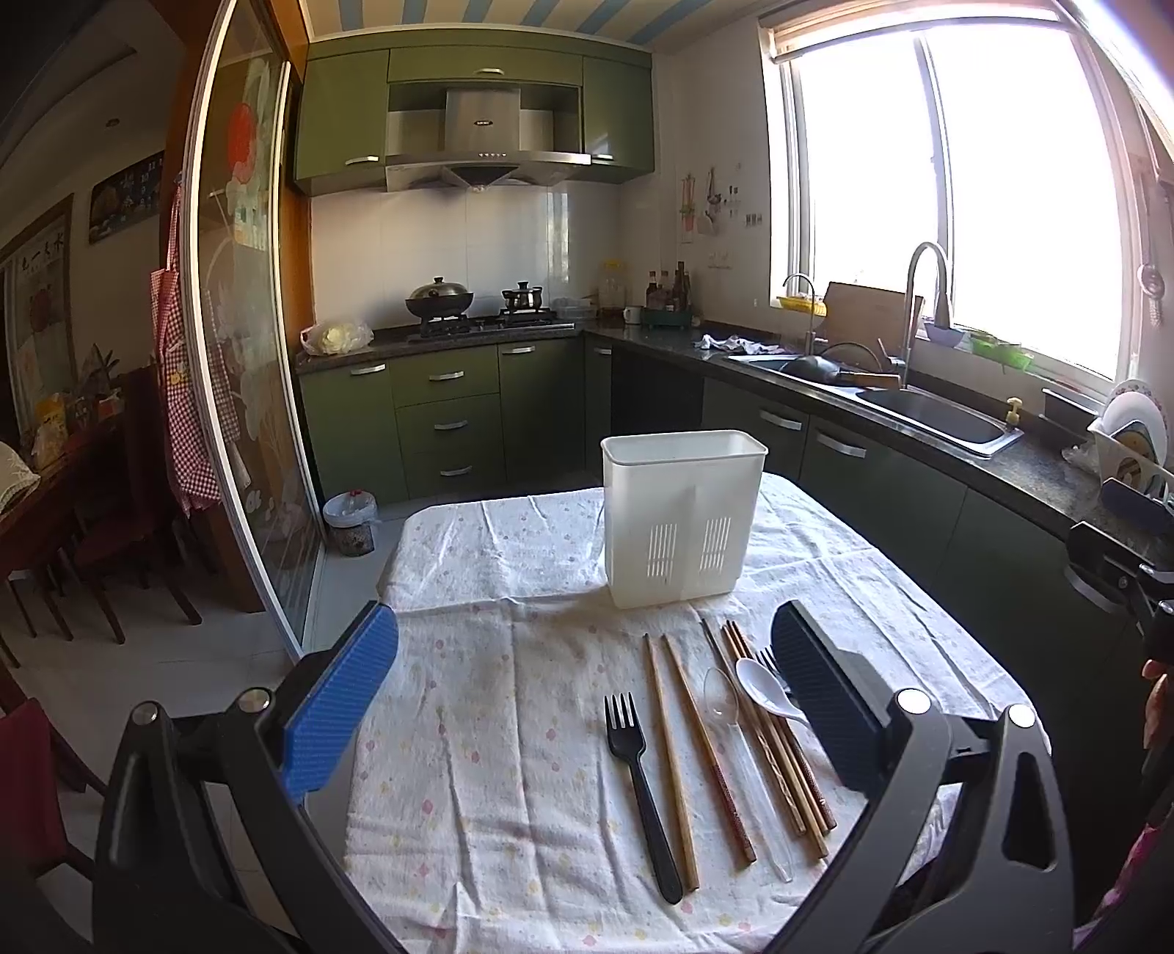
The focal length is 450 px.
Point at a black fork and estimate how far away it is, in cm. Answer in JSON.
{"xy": [639, 778], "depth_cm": 25.8}
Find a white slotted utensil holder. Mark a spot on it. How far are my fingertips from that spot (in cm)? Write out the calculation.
Where the fingertips would meet: at (582, 598), depth ~ 13.1 cm
White slotted utensil holder: at (683, 514), depth ~ 38.7 cm
Ahead = object depth - fingertip depth = 38.7 - 13.1 = 25.6 cm
Right of the fingertips ~ 8.8 cm
Down from the fingertips ~ -0.5 cm
Straight-line distance = sqrt(ahead**2 + right**2 + down**2) = sqrt(25.6**2 + 8.8**2 + (-0.5)**2) = 27.1 cm
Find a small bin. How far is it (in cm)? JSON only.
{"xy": [351, 522], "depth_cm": 166.2}
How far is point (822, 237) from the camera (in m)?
1.39
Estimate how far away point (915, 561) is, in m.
0.68
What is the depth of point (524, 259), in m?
2.25
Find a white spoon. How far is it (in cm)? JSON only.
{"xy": [767, 687], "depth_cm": 31.4}
